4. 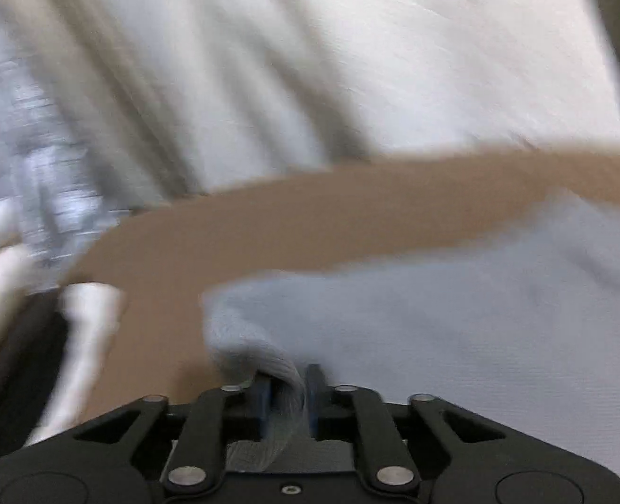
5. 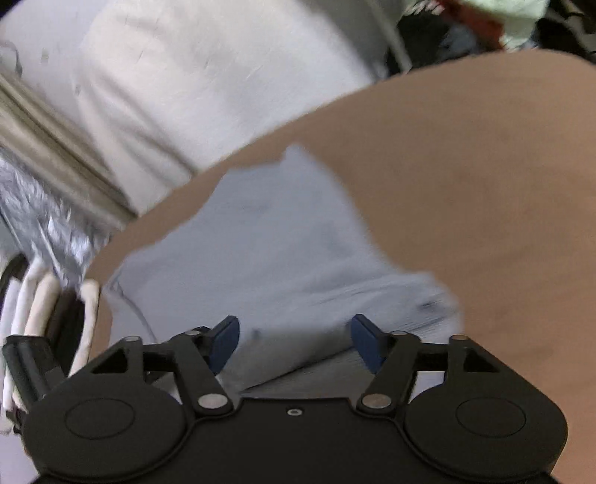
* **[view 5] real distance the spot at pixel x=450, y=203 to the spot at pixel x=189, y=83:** 0.643 metres
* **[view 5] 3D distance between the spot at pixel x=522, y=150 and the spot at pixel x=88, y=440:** 0.277 metres
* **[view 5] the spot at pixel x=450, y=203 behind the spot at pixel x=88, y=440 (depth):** 0.133 metres
